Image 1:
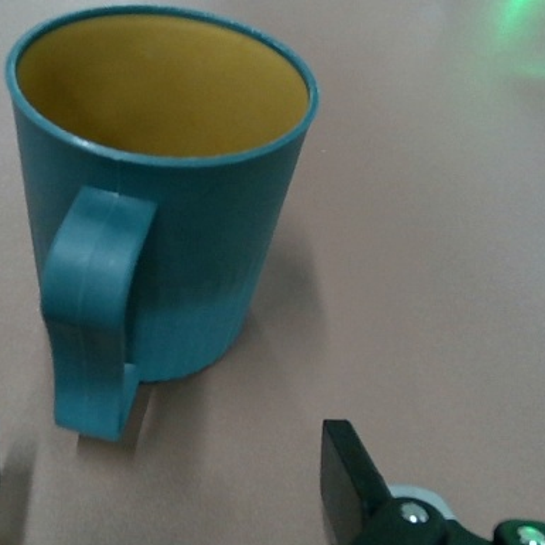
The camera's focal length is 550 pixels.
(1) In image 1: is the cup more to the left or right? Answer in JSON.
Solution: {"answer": "left"}
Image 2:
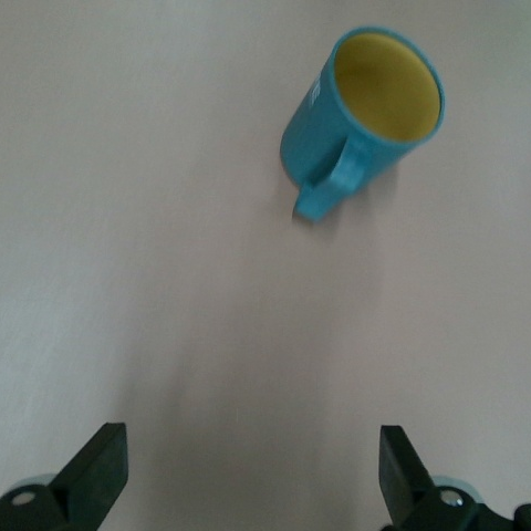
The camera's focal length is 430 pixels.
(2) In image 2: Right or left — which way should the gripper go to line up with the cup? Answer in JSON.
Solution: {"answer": "right"}
